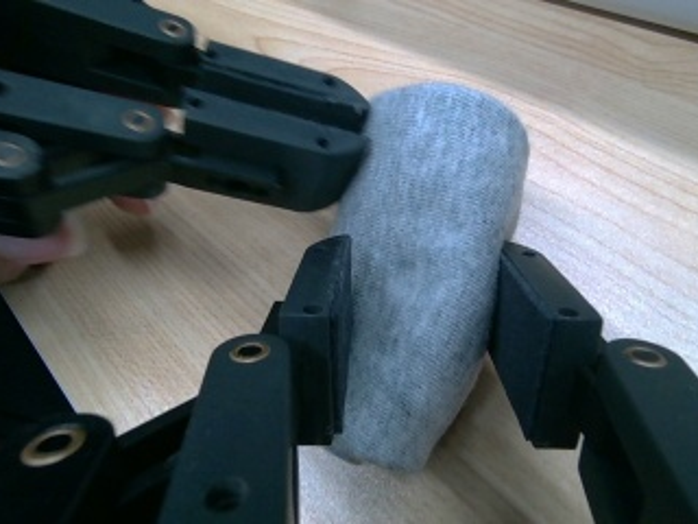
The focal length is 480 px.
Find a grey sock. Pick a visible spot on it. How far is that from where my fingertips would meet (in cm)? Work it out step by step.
Where the fingertips would meet: at (418, 289), depth ≈ 11.2 cm
Grey sock: at (426, 252), depth ≈ 8.3 cm
Ahead = object depth − fingertip depth = 8.3 − 11.2 = -2.9 cm
Right of the fingertips ≈ -0.1 cm
Down from the fingertips ≈ -0.8 cm
Straight-line distance = √(ahead² + right² + down²) = √((-2.9)² + (-0.1)² + (-0.8)²) = 3.0 cm
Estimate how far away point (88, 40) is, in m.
0.107
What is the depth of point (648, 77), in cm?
14.6
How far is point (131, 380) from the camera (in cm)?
13.5
